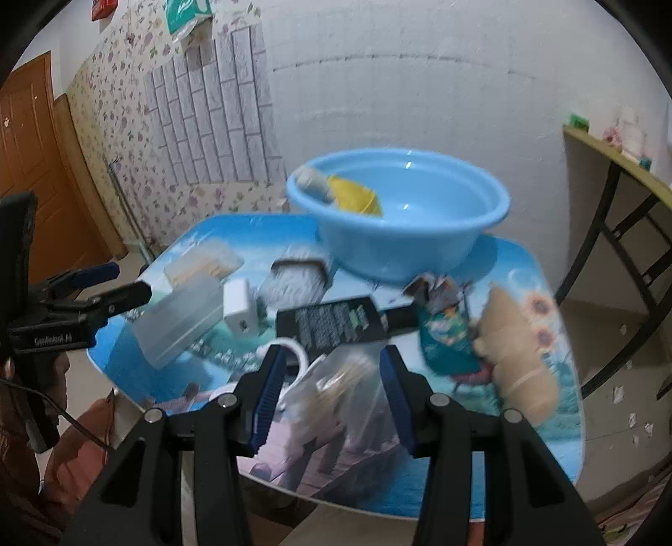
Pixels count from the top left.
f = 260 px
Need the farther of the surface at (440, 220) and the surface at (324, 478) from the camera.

The surface at (440, 220).

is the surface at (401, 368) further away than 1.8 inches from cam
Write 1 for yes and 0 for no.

1

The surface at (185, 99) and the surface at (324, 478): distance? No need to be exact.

~44 inches.

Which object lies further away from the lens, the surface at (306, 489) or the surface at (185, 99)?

The surface at (185, 99).

